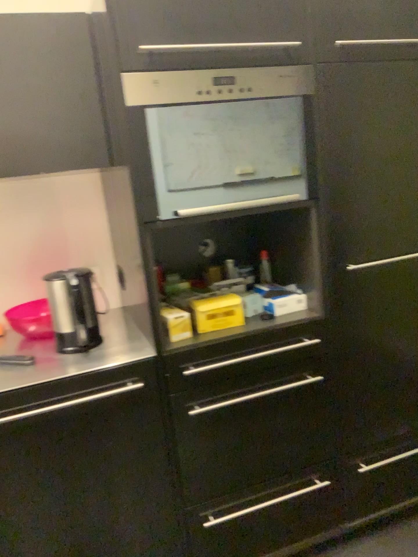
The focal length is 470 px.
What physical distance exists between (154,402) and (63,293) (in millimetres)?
434

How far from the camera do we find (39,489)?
1.28 m

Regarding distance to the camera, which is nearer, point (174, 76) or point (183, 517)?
point (174, 76)

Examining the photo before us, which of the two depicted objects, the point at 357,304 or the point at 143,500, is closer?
the point at 143,500

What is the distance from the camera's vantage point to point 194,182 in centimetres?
131

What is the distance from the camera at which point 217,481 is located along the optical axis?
1.48 m

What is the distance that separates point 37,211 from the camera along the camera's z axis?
173cm

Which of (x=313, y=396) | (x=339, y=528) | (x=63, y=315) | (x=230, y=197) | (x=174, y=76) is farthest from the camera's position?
(x=339, y=528)

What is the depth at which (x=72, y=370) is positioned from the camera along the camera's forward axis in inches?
50.8

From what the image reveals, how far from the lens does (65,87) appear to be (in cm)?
138

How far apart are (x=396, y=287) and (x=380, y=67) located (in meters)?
0.68

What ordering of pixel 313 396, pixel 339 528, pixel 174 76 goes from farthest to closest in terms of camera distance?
pixel 339 528
pixel 313 396
pixel 174 76

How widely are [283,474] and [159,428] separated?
0.49 metres

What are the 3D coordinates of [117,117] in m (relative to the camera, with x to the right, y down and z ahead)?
(-0.28, -0.47, 1.43)

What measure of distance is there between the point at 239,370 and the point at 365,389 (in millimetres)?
504

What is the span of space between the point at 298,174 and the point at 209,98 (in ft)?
1.12

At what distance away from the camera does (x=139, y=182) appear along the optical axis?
1281 mm

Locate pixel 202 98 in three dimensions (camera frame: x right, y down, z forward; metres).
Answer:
(-0.02, -0.47, 1.26)

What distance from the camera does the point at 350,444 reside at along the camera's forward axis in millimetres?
1672

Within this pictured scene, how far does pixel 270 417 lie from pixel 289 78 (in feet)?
3.42

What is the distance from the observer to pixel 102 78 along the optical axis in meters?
1.40

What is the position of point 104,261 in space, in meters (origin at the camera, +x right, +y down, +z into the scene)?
(-0.41, -0.04, 1.84)

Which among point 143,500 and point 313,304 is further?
point 313,304
